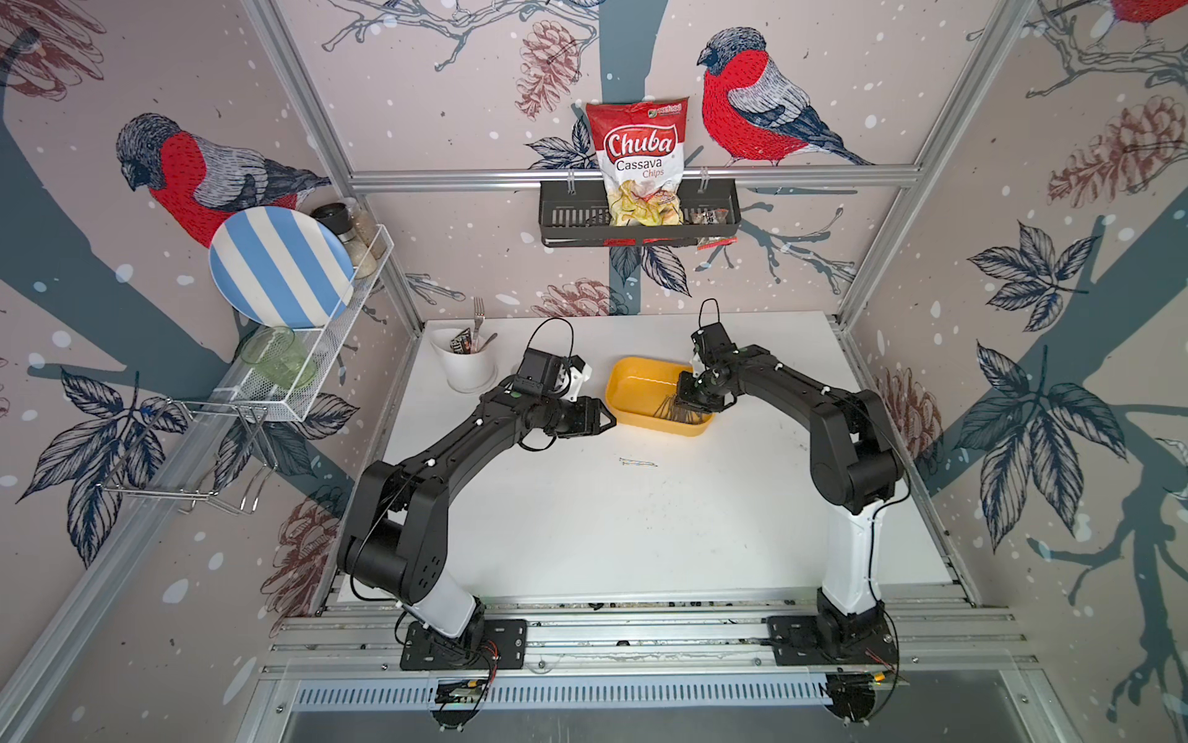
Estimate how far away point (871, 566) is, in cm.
60.7
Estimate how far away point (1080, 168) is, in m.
0.644
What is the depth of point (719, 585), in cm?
81.5
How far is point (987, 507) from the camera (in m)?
0.821
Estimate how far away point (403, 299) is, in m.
1.182
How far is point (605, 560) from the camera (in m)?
0.847
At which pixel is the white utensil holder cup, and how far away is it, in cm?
(466, 371), 101.9 cm
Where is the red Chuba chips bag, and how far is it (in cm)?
(644, 179), 85.2 cm
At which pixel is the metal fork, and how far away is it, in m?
(477, 304), 1.073 m
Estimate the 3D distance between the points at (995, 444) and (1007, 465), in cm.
4.1
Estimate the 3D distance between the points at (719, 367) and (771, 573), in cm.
41.2
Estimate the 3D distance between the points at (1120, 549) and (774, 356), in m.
0.514
